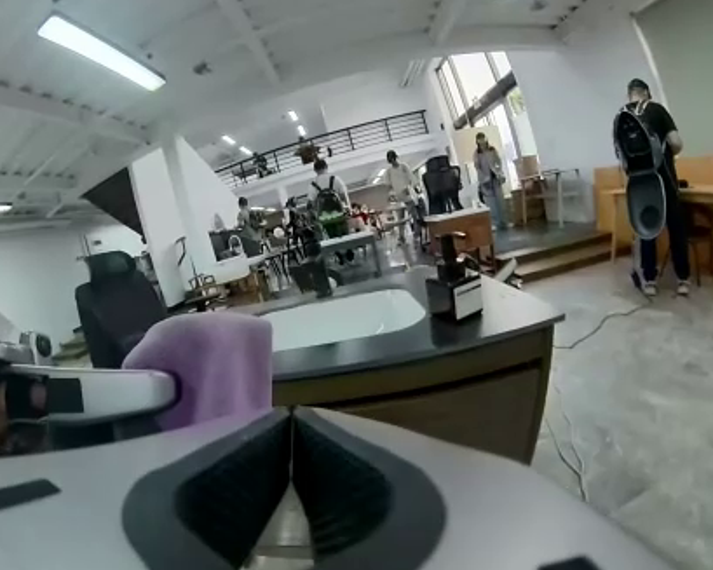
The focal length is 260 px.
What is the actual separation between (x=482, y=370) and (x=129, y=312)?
61.21 inches

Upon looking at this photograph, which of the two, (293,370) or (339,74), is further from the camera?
(339,74)

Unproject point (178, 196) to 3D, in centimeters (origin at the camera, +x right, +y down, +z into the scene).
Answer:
(-218.5, -114.5, 270.1)

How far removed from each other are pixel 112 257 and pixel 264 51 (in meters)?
2.31

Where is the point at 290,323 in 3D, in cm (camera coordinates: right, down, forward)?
(-18.5, 11.1, 72.5)

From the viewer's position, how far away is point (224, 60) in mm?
1939

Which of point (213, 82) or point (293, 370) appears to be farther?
point (213, 82)

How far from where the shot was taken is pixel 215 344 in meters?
0.17

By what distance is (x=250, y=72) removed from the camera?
2.29 meters

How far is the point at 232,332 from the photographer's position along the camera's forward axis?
18.1cm

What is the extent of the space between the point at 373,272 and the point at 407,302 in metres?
2.43

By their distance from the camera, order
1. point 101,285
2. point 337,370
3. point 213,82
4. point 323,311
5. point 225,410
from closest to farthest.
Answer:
point 225,410 → point 337,370 → point 323,311 → point 101,285 → point 213,82

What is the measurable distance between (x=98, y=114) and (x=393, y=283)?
3.51m

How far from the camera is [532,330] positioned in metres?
0.37

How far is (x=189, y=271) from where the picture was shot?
350.9 cm

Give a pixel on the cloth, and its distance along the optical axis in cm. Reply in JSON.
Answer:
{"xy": [203, 365], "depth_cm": 15.3}

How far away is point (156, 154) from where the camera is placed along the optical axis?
311.6 centimetres

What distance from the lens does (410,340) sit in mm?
417
